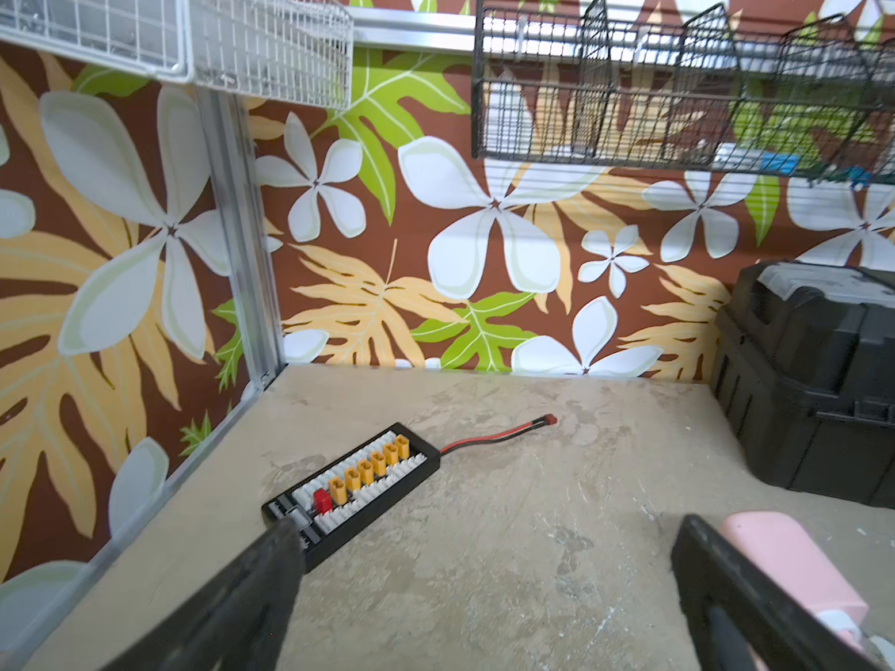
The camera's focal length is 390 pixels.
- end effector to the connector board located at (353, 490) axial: 17.8 cm
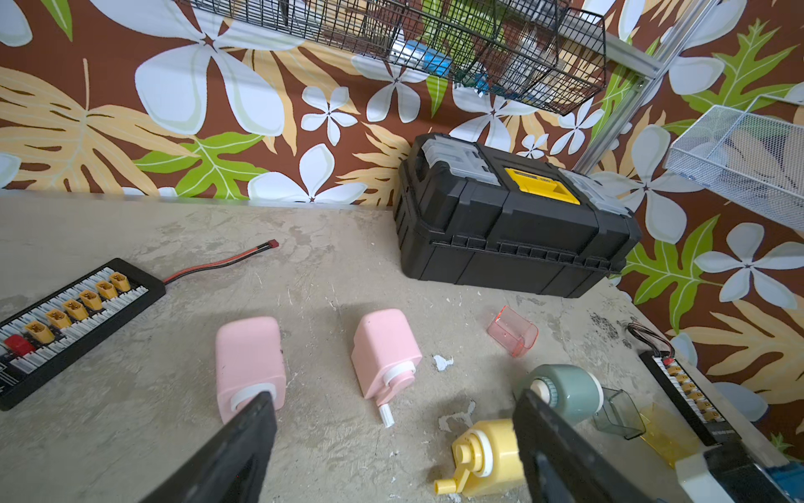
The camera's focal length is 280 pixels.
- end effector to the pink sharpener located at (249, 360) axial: 11.5 cm
